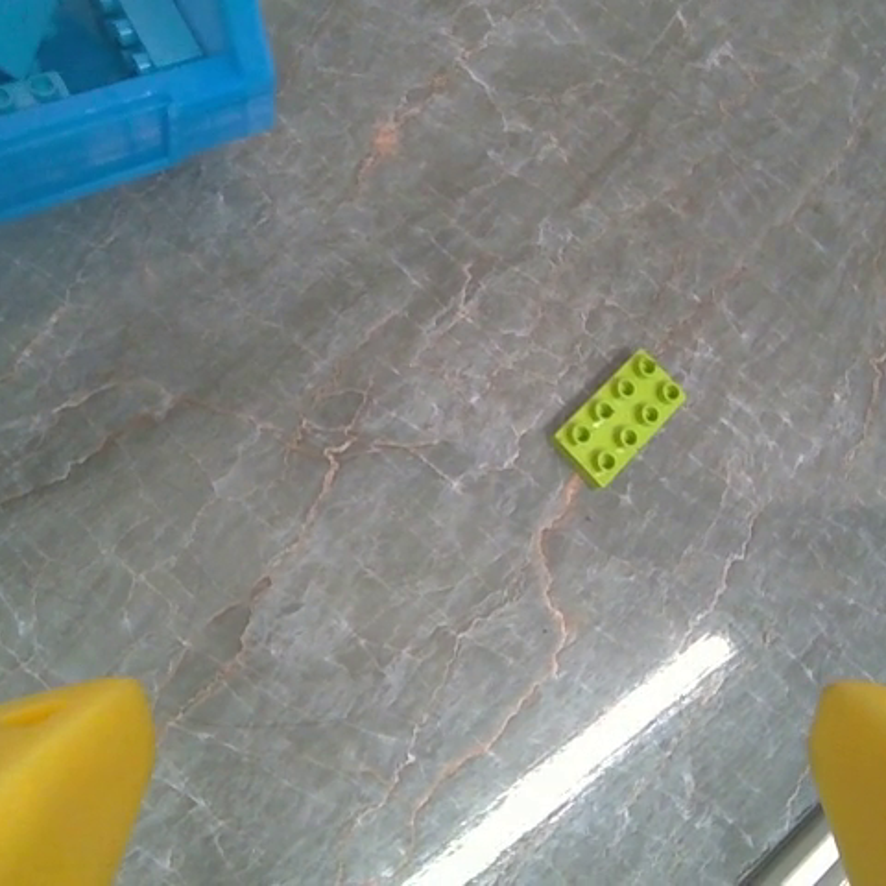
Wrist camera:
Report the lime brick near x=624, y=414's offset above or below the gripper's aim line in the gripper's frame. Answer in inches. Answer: down: 2.3
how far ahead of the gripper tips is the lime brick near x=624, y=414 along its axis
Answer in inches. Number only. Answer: 9.1
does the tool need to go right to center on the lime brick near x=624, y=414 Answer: yep
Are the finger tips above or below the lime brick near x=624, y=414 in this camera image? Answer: below
